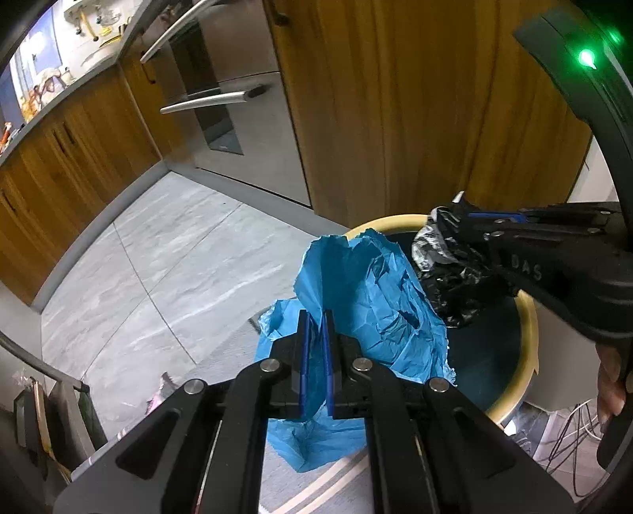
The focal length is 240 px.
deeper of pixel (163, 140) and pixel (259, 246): pixel (163, 140)
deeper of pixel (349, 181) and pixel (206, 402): pixel (349, 181)
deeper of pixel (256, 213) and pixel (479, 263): pixel (256, 213)
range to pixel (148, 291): 0.631 metres
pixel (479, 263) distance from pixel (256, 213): 0.695 metres
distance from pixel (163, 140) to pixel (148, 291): 0.731 metres
